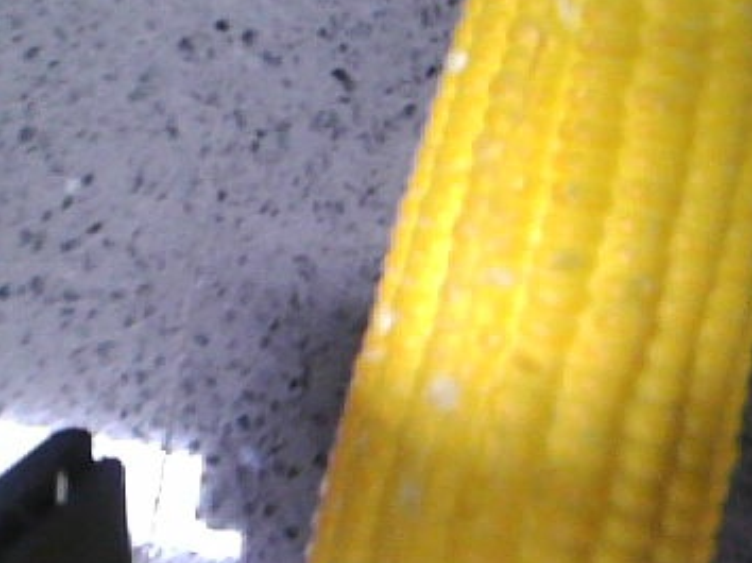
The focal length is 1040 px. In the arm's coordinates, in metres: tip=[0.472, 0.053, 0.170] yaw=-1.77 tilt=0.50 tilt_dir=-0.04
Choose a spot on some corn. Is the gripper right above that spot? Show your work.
Corn: at (534, 457)
Spot straight below the gripper: (462, 487)
Gap right in the picture ≈ 0.008 m
Gap up in the picture ≈ 0.004 m
Picture right, in the arm's axes = (cos(yaw), sin(yaw)) = (cos(-1.77), sin(-1.77)) = (-0.198, -0.980)
Picture up, in the arm's axes = (-sin(yaw), cos(yaw)) = (0.980, -0.198)
Move = gap right × picture right + gap up × picture up = 0.008 × (-0.198, -0.980) + 0.004 × (0.980, -0.198) = (0.002, -0.009) m
Goal = tip + move = (0.472, 0.053) + (0.002, -0.009) = (0.474, 0.044) m
Distance to move = √(0.002² + (-0.009)²) = 0.009 m
Lined up (within 0.02 m)? 0.009 < 0.02, so yes
